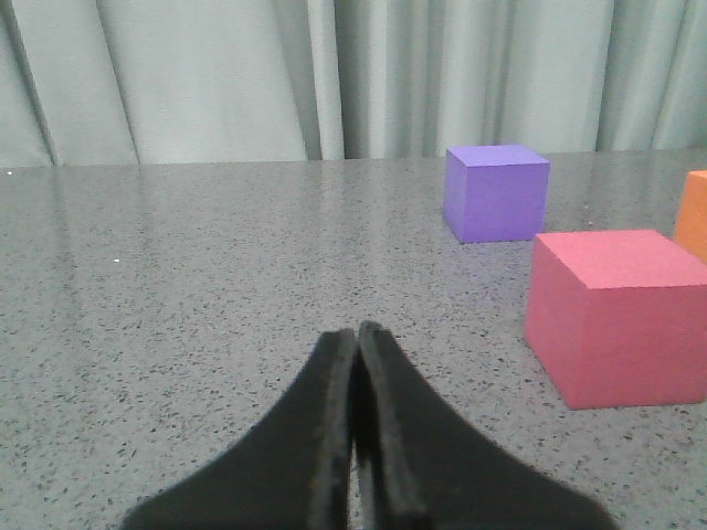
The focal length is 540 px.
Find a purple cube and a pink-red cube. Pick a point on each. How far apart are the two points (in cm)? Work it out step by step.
Purple cube: at (494, 182), depth ≈ 38.6 cm
Pink-red cube: at (616, 317), depth ≈ 21.6 cm
Offset in the image plane ≈ 7.2 cm
Depth offset = 38.6 - 21.6 = 17.0 cm
Distance = √(offset in the image plane² + depth offset²) = √(7.2² + 17.0²) = 18.5 cm
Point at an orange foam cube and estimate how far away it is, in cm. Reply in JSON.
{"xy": [690, 226], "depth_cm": 35.8}
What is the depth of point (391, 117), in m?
0.638
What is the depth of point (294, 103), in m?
0.625
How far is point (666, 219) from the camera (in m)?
0.443
